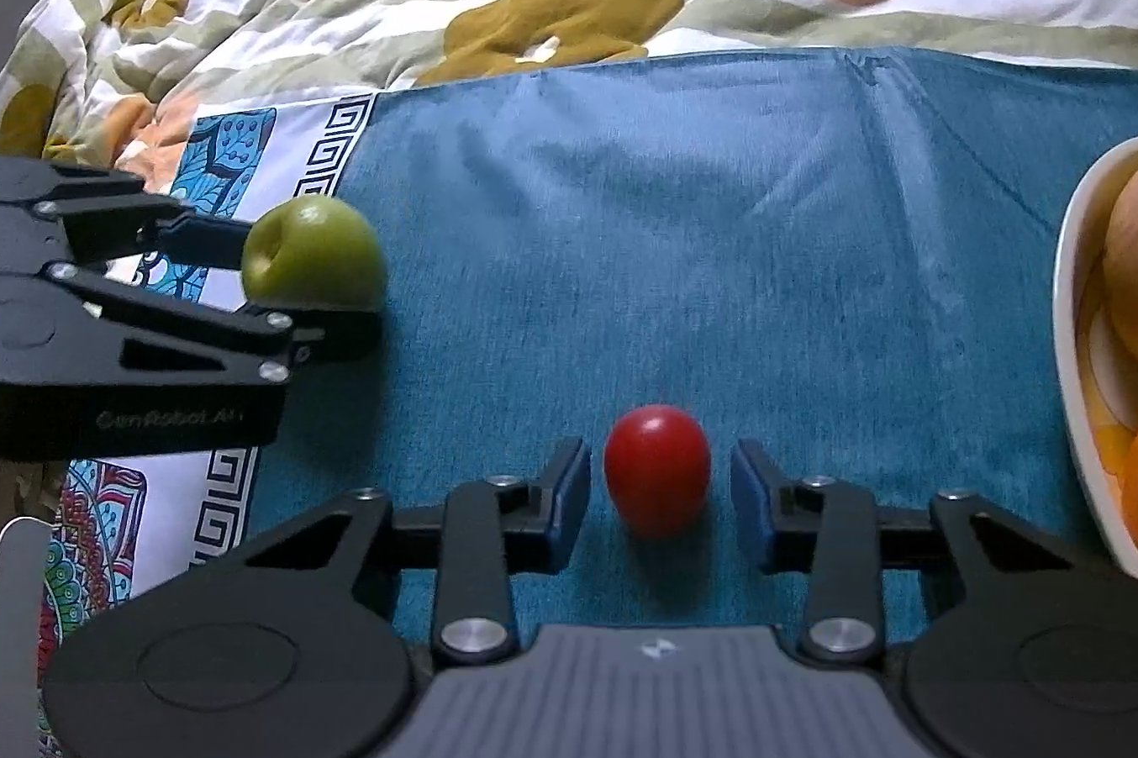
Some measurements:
Operator: Taking the bowl @ [1111, 392] as the reference point, is the green apple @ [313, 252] to the right or to the left in the picture?
Robot: left
Operator: is the tomato @ [658, 461] less than 1 centimetre across
Robot: No
Operator: Quick one: in the image, is the green apple right of the tomato @ [658, 461] or left of it?
Robot: left
